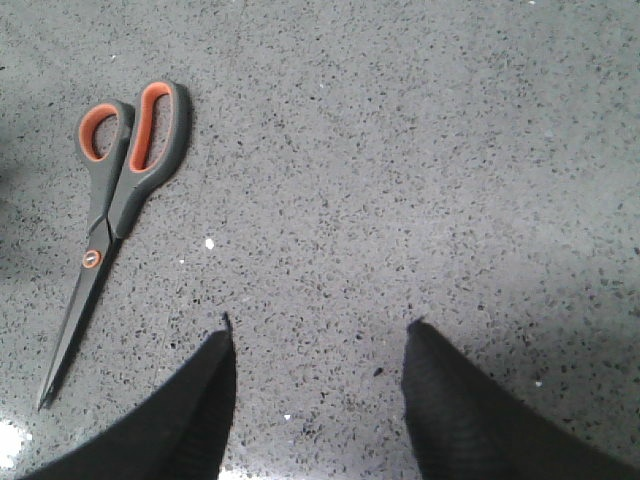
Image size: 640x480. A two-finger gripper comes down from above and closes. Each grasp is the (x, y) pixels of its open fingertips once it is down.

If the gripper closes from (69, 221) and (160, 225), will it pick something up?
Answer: Yes

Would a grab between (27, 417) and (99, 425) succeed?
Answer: No

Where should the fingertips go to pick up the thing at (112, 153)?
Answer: [[79, 232], [154, 218]]

